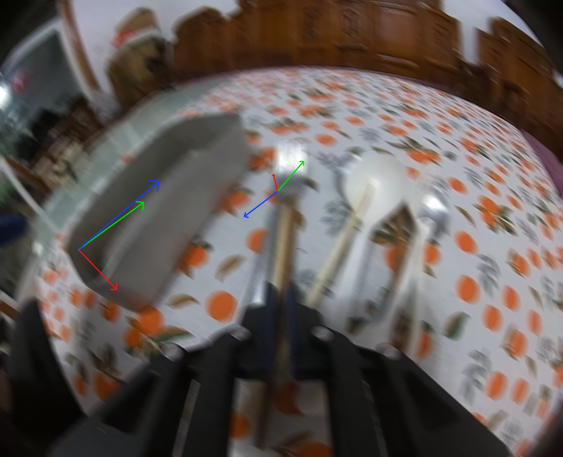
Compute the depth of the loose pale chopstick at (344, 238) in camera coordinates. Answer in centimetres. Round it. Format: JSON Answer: {"estimate_cm": 15}
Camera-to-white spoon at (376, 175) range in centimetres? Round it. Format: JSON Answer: {"estimate_cm": 16}
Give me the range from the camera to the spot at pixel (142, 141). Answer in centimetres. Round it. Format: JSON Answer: {"estimate_cm": 37}
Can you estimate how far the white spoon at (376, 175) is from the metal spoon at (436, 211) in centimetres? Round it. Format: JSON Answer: {"estimate_cm": 6}
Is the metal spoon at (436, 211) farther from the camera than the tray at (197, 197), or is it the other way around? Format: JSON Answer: {"estimate": "tray"}
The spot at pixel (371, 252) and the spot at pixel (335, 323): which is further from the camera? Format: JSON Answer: {"estimate": "spot at pixel (371, 252)"}
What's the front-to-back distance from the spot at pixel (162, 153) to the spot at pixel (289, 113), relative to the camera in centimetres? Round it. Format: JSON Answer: {"estimate_cm": 6}
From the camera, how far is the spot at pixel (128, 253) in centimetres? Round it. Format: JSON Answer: {"estimate_cm": 11}
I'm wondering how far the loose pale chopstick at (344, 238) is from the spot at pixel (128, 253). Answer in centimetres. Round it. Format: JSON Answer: {"estimate_cm": 15}
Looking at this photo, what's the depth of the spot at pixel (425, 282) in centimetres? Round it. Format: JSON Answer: {"estimate_cm": 12}
